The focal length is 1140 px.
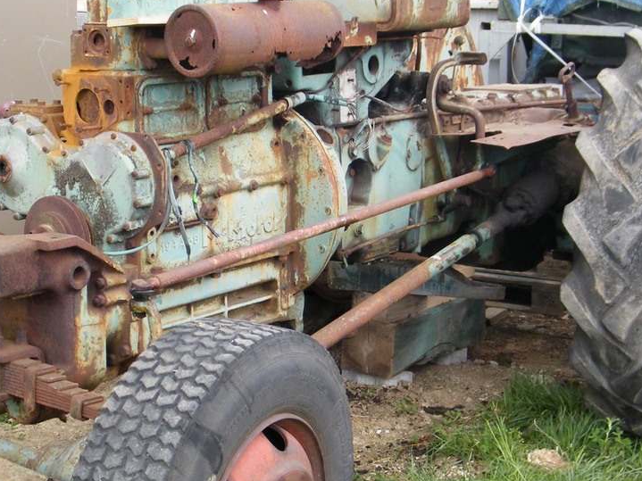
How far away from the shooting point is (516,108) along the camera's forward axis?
453 centimetres

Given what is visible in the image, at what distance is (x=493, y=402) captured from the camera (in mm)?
4341

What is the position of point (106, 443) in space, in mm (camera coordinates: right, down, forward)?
(-422, 400, 2238)

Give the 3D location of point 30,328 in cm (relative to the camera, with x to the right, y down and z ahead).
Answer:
(-77, 23, 302)

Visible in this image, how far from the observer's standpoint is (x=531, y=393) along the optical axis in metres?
4.29

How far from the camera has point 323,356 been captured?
8.78 feet

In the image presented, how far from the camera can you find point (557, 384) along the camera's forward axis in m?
4.35

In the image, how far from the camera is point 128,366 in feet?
10.7

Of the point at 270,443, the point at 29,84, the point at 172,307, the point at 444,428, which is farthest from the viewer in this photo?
the point at 29,84

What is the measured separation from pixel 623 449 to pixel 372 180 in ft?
4.13

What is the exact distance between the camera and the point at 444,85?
169 inches

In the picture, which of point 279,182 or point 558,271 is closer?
point 279,182

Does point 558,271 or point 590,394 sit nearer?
point 590,394

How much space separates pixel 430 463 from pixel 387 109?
50.8 inches

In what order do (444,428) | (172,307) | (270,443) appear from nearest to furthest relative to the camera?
(270,443) → (172,307) → (444,428)

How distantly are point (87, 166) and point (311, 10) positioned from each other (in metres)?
0.90

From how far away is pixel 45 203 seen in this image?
3.06 metres

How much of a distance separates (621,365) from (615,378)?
2.4 inches

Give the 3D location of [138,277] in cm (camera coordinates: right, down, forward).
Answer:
(-49, 10, 306)

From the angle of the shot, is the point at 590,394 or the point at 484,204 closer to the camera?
the point at 590,394

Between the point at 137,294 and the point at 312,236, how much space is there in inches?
25.7

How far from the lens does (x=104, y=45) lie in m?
3.19

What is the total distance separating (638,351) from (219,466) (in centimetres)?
172
